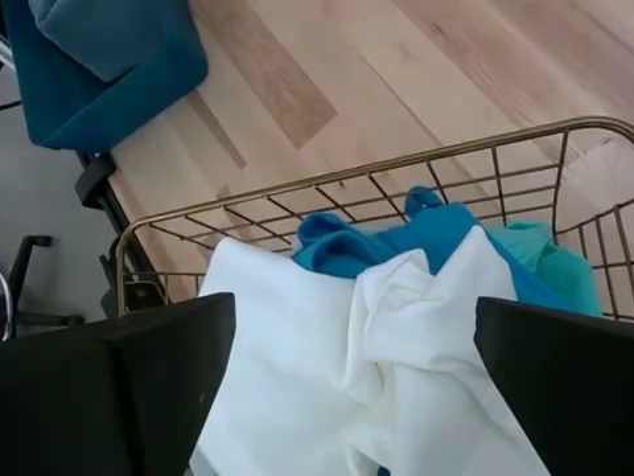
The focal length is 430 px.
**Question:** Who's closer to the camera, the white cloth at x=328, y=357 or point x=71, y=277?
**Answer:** The white cloth at x=328, y=357.

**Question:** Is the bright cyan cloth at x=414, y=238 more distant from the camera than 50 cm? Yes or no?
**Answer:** No.

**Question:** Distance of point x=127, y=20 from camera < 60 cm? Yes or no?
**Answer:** Yes.

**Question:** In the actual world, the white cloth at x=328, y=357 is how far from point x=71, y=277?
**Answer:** 178.7 cm.

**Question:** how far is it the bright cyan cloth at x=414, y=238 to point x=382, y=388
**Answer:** 7.6 cm.

